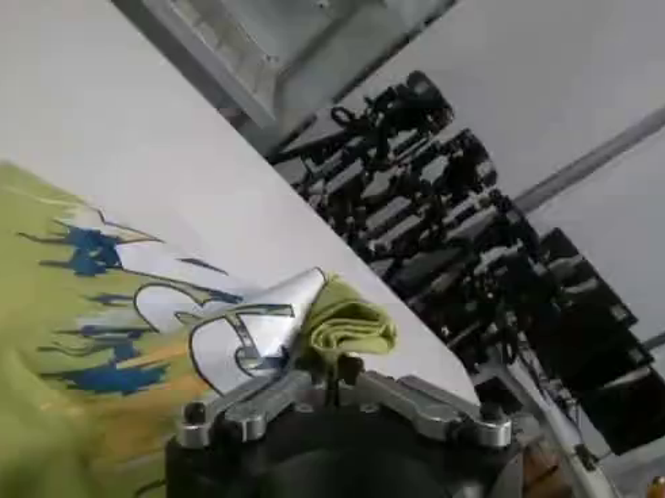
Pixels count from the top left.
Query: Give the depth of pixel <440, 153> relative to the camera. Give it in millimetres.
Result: I'd estimate 1223 millimetres.
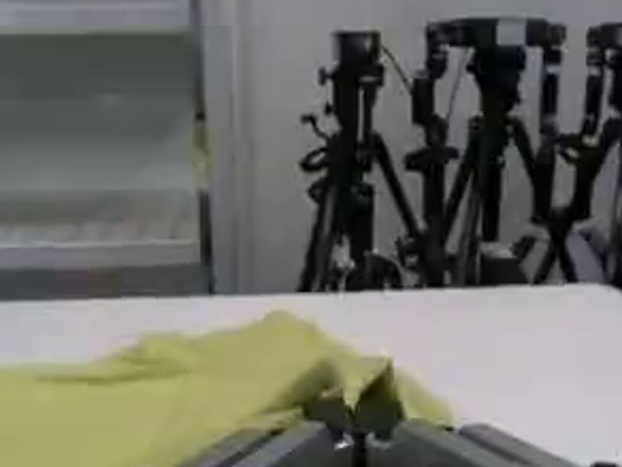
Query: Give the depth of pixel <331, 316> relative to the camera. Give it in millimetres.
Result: I'd estimate 665 millimetres.
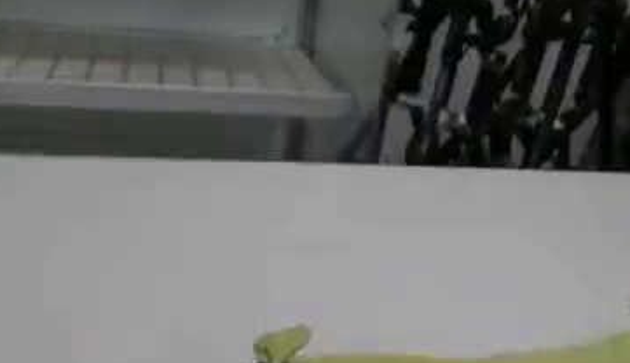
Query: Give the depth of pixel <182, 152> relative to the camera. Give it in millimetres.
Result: I'd estimate 1264 millimetres.
